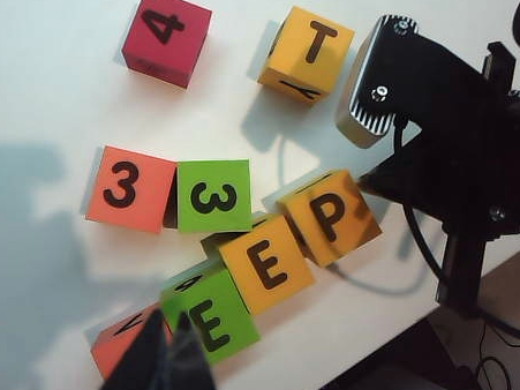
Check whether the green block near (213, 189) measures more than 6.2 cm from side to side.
No.
